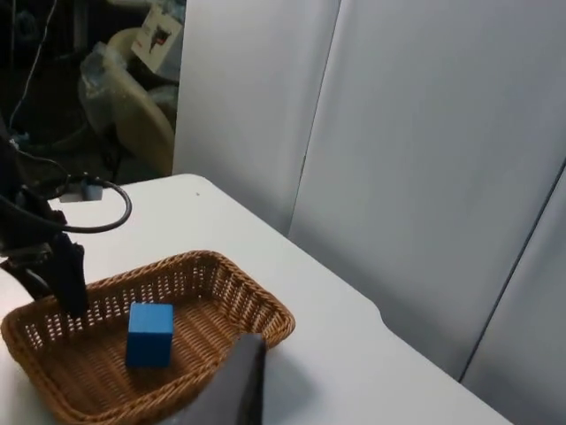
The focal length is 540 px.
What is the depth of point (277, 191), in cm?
104.0
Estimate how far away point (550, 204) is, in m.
0.670
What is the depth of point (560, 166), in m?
0.657
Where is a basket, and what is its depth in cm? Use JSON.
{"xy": [266, 312], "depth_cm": 70.6}
